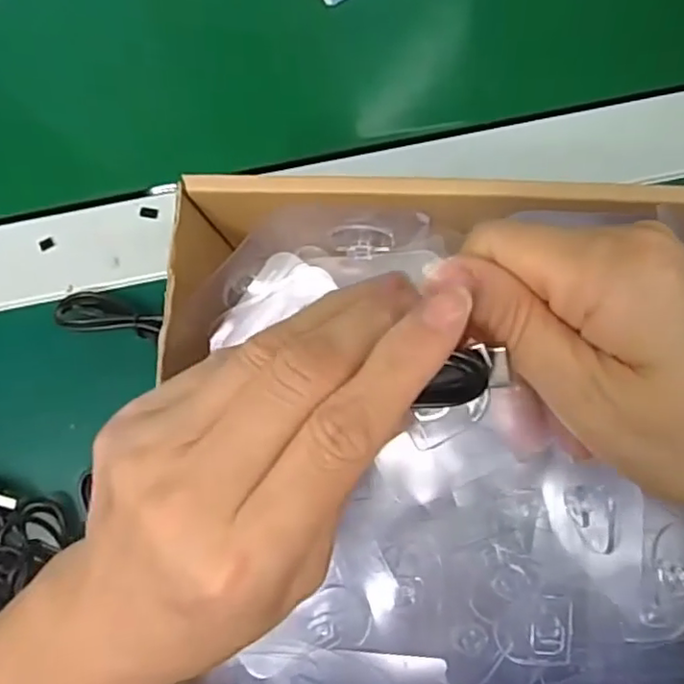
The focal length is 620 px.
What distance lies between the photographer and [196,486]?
5.79 inches

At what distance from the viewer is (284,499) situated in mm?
145

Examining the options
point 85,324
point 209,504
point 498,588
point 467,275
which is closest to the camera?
point 209,504

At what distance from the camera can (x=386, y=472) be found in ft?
0.854

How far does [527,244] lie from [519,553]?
0.445 ft

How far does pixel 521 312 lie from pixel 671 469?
56 millimetres

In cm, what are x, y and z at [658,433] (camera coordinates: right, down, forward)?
(7.9, 2.3, 14.6)

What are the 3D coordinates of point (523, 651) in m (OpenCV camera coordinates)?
(0.070, 0.120, 0.223)

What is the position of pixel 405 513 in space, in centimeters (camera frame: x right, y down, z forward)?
(2.8, 7.3, 25.4)

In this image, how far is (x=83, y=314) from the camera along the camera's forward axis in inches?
11.97

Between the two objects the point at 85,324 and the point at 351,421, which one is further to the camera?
the point at 85,324

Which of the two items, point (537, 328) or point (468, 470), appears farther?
point (468, 470)

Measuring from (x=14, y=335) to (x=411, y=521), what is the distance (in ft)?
0.744

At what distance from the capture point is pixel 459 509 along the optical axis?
0.823 ft

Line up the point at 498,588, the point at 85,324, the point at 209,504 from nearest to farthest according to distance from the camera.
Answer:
the point at 209,504 → the point at 498,588 → the point at 85,324

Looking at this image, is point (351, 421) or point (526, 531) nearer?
point (351, 421)

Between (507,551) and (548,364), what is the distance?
11.3 centimetres

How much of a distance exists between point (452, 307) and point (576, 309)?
0.033m

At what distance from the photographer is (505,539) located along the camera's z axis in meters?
0.241

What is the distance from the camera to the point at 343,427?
0.146 meters

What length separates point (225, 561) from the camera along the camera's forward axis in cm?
14.3

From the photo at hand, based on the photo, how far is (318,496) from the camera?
14.4cm

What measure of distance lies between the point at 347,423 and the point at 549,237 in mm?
71
